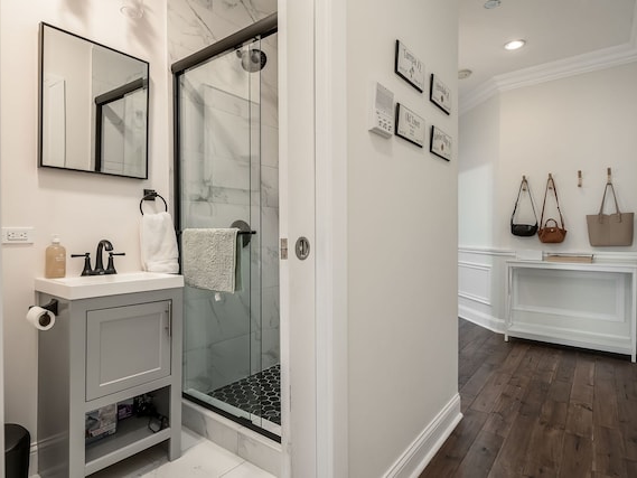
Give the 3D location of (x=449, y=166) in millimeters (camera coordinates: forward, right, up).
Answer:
(1982, 730, 406)

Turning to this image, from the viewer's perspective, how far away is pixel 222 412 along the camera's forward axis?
192cm

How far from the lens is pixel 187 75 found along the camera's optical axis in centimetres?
220

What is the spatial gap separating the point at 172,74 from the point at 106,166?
2.37 feet

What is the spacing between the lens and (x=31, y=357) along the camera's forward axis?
1.72 m

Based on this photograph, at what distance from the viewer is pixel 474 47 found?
3185 mm

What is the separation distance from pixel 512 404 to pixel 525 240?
2.01 m

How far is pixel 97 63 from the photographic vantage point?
1.90 m

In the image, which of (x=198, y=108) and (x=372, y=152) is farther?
(x=198, y=108)

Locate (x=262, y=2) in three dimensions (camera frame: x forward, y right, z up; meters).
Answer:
(2.65, -0.41, 1.75)

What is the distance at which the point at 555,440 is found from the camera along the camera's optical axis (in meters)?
1.87

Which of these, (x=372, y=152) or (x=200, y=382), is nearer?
(x=372, y=152)

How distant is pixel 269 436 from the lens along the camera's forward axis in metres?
1.70

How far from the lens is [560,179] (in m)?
3.50

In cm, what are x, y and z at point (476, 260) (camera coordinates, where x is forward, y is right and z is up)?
(434, 193, -26)

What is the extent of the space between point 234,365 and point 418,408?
1.16m

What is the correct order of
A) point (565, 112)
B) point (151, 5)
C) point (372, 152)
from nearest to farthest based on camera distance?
point (372, 152) < point (151, 5) < point (565, 112)

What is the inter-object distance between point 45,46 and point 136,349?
1492 millimetres

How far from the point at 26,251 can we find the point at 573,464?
2.76m

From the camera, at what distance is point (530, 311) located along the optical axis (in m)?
3.62

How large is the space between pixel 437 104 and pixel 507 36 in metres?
1.88

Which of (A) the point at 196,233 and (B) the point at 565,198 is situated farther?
(B) the point at 565,198

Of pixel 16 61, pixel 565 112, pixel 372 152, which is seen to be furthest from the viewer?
pixel 565 112
